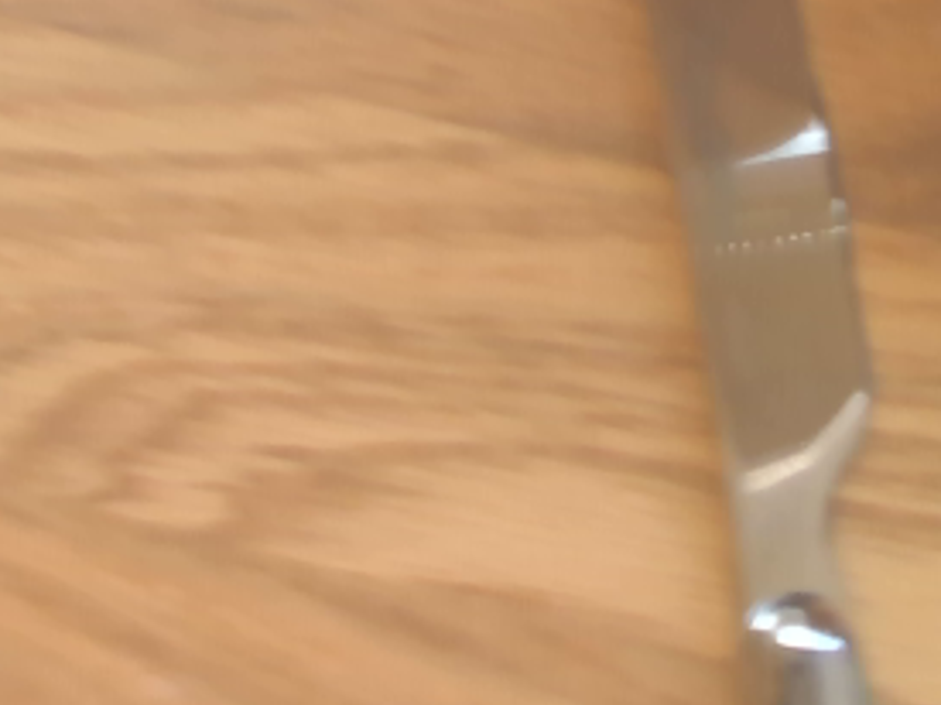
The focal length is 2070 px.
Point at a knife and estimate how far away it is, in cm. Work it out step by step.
Pixel: (744, 107)
Edges: (685, 229), (844, 208)
Size in the image = sqrt((844 - 685)^2 + (229 - 208)^2) = 160 px
True size ≈ 1.7 cm
Distance = focal length * true size / size in the image = 2070 * 1.7 / 160 = 22.0 cm
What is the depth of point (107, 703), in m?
0.224
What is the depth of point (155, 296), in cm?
22.5
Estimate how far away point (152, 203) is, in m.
0.226
